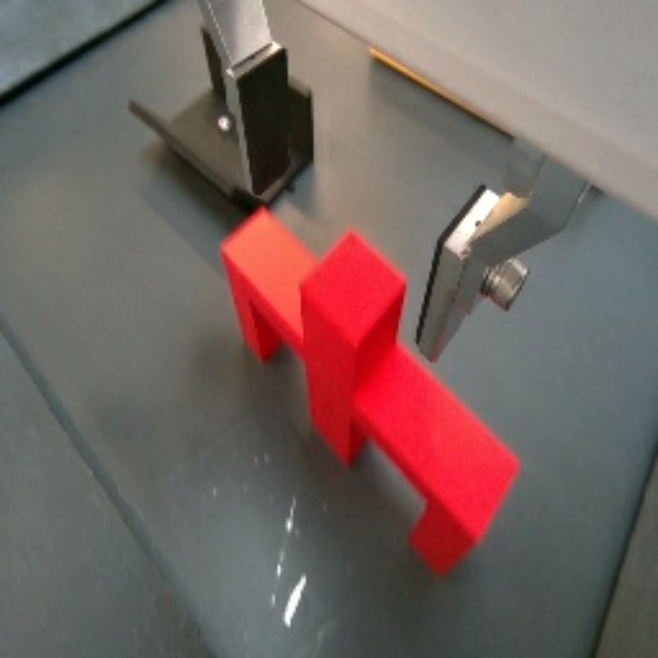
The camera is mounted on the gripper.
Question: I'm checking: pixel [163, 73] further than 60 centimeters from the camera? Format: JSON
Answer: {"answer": false}

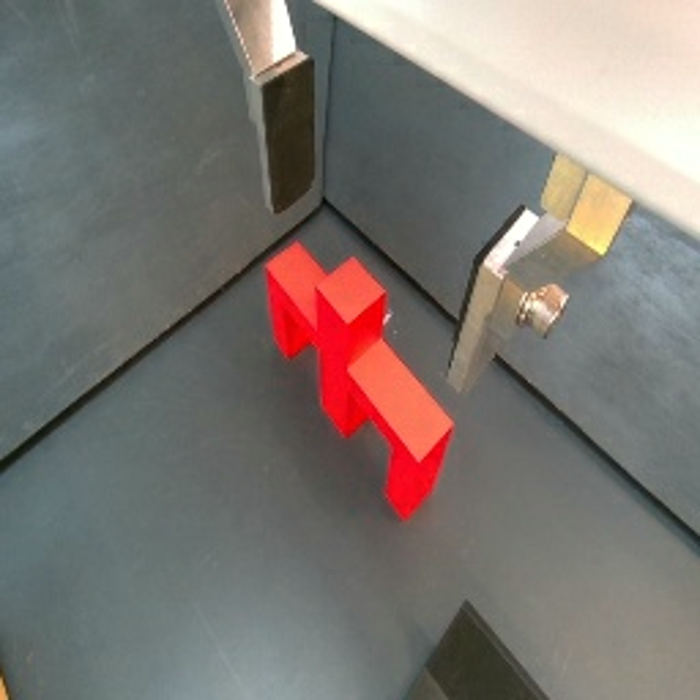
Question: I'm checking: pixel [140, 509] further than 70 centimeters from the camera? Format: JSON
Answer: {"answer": false}

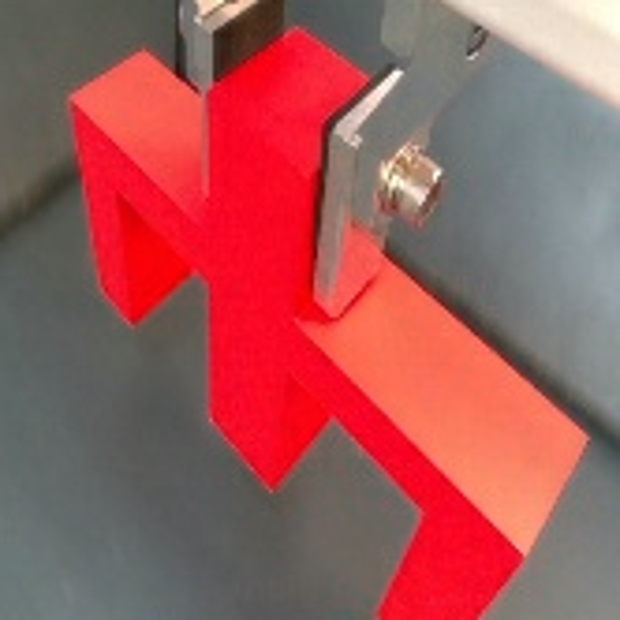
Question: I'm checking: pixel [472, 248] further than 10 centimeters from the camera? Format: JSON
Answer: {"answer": true}

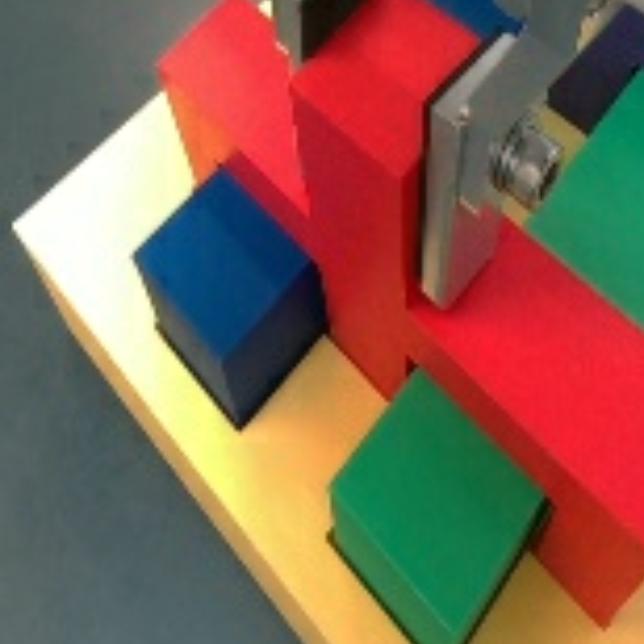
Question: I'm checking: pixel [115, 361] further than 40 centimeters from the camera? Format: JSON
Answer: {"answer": false}

